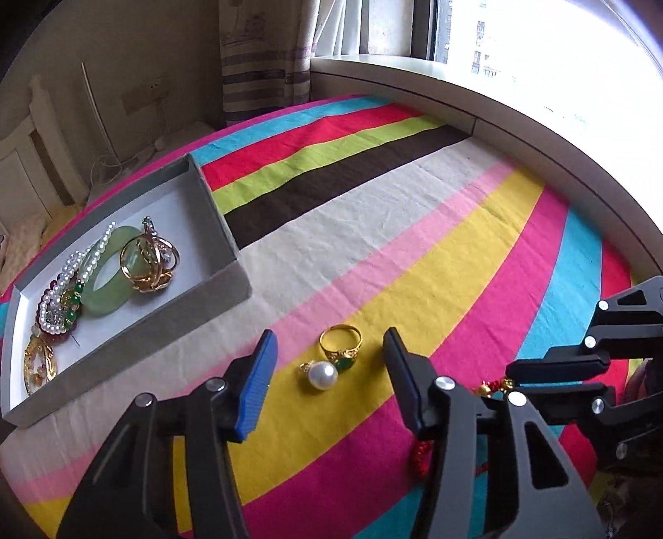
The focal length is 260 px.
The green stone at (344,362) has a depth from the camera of 11.4 cm.
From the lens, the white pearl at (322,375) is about 10.7 cm away.
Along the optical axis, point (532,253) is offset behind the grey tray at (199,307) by 4.1 cm.
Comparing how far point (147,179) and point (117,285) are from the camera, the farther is point (147,179).
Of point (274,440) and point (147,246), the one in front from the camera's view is point (274,440).
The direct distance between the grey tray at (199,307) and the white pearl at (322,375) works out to 7.2 cm.
